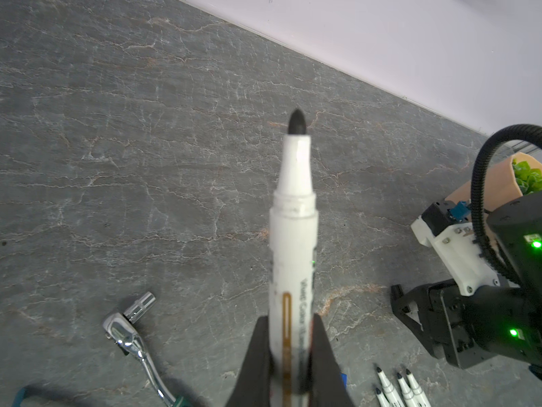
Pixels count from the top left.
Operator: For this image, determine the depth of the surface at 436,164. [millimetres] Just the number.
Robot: 458
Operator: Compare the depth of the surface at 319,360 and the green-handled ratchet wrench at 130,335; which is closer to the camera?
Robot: surface at 319,360
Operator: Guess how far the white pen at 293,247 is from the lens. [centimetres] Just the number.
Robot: 5.9
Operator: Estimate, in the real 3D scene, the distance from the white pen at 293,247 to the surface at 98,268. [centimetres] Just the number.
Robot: 24.6
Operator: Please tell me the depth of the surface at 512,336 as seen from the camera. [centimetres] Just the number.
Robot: 17.4
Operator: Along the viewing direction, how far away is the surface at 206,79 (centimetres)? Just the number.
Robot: 35.6
